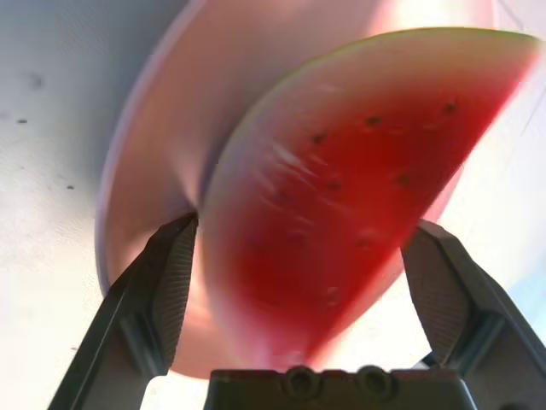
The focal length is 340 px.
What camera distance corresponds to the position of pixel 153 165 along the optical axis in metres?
0.110

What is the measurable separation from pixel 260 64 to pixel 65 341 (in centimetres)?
13.1

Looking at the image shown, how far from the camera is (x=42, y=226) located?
106mm

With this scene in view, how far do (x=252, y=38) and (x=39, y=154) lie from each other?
72mm

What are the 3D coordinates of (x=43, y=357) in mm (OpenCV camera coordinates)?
(-90, 61, 133)

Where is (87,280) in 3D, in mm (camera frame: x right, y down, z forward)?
(-68, 28, 125)

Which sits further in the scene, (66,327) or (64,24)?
(66,327)

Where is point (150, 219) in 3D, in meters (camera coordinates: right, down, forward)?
(-0.042, 0.005, 0.120)

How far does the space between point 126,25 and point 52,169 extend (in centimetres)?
4.7

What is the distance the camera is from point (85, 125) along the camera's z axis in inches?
3.81

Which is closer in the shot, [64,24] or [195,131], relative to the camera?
[64,24]

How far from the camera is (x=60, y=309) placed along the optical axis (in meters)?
0.126

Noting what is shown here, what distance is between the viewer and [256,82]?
11.3cm

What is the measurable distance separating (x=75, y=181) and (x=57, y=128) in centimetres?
1.8

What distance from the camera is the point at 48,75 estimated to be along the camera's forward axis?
0.086 metres

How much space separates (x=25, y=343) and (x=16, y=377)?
1.8cm

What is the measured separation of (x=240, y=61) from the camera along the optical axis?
10.7 centimetres

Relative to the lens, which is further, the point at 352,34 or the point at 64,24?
the point at 352,34

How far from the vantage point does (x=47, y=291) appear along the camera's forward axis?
120 mm

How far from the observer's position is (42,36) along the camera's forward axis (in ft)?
0.266
